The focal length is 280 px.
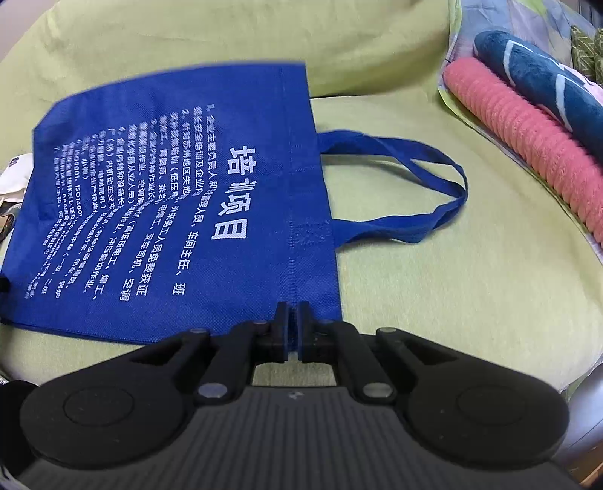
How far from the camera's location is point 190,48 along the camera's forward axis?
0.410 metres

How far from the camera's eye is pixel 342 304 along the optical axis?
159mm

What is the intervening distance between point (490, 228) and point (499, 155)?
0.682 ft

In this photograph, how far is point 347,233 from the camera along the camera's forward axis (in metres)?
0.182

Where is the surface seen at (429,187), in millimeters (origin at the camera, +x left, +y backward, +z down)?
(-139, -249, -61)

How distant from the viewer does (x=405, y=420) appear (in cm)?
4.3

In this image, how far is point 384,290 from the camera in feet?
0.549

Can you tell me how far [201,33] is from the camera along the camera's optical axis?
0.391m

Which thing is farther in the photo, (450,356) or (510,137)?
(510,137)

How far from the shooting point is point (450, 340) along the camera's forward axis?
0.448 feet

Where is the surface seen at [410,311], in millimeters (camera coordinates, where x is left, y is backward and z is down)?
(-73, -155, 38)

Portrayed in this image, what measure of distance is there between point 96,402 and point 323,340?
0.070m

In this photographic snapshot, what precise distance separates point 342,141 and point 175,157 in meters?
0.169

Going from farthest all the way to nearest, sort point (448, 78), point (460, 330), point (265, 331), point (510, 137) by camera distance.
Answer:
point (448, 78) → point (510, 137) → point (460, 330) → point (265, 331)

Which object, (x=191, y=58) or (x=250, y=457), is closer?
(x=250, y=457)

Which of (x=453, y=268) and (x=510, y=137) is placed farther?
(x=510, y=137)

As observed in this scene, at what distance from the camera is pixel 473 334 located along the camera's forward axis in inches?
5.38

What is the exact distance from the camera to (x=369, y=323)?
0.151 meters

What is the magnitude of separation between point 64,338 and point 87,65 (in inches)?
23.42

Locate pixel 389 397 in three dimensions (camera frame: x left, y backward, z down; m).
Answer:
(-0.021, -0.050, 0.032)

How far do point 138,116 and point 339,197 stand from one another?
0.215 meters

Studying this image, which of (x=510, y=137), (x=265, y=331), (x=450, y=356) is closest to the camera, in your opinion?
(x=450, y=356)

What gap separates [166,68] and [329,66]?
1.052 ft
